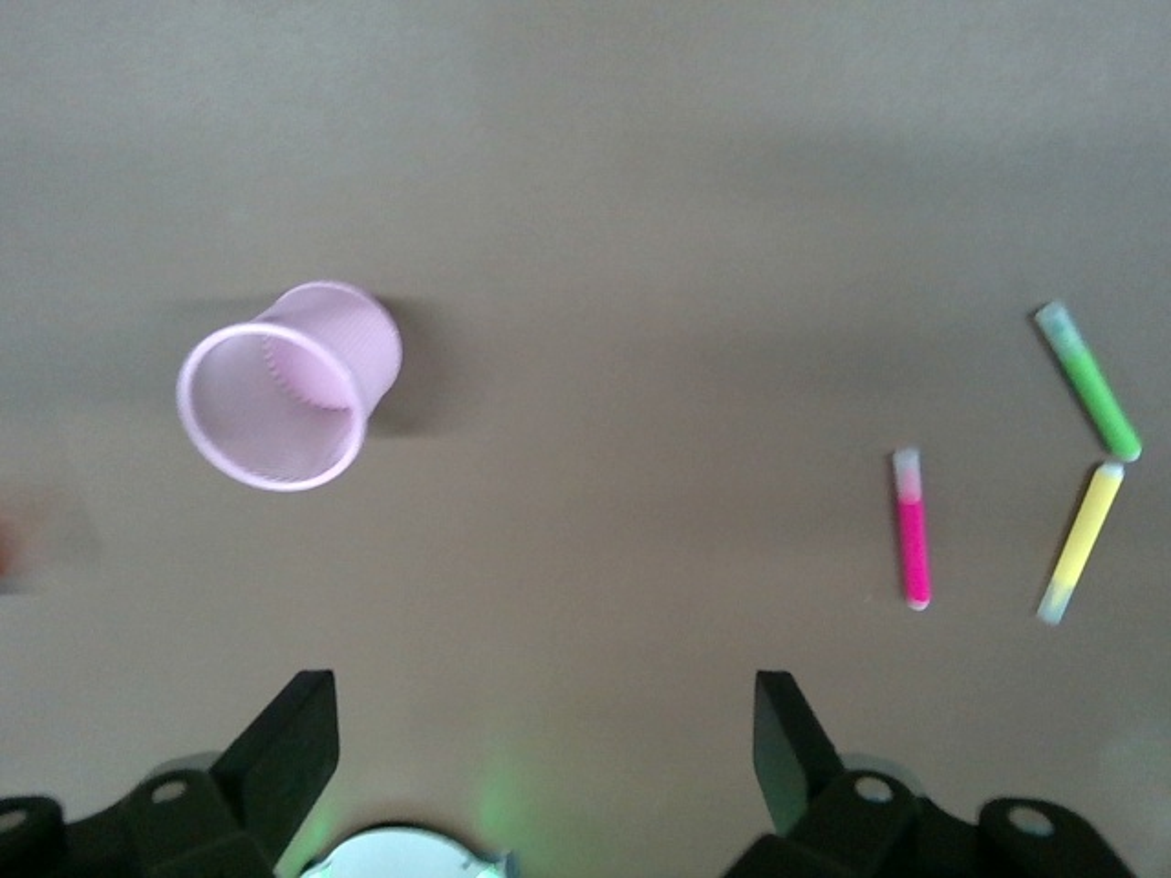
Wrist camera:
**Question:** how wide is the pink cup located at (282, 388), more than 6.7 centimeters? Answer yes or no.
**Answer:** Yes

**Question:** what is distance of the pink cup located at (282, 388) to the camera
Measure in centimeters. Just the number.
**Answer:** 43.7

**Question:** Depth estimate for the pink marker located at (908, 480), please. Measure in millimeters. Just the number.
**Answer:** 476

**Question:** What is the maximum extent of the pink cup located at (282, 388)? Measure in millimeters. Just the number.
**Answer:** 125

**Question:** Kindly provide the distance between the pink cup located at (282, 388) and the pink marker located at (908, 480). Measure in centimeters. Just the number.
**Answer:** 41.1

